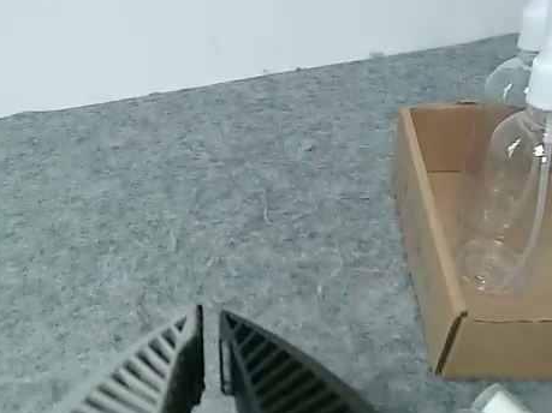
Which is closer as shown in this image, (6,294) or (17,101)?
(6,294)

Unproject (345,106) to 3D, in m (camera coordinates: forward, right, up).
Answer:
(0.383, 0.048, 0.070)

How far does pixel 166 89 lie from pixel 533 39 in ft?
0.91

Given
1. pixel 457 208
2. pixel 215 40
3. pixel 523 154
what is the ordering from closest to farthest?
pixel 523 154, pixel 457 208, pixel 215 40

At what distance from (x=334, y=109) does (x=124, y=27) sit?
0.17m

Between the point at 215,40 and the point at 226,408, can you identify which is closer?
the point at 226,408

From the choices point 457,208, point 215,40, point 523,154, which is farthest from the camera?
point 215,40

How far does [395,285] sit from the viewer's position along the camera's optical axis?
26.5cm

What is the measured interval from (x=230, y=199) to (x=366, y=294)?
101mm

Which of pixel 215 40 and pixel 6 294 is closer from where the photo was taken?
pixel 6 294

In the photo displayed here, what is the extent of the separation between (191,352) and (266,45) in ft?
1.16

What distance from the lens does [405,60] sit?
16.58 inches

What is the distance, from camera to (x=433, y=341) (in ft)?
0.76

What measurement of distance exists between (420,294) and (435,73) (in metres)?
0.21

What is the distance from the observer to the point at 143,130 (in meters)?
0.38

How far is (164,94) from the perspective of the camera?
405 mm

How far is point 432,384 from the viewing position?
0.23 m

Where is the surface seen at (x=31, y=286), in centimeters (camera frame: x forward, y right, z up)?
(27.8, -12.7, -4.2)

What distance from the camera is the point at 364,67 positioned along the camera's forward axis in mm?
418

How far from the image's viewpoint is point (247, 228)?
11.74 inches

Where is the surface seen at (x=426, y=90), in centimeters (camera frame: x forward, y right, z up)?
(39.1, 10.6, 8.1)

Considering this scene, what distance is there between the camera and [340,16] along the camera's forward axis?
1.407 feet

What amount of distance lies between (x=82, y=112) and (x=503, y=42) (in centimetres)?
32.2
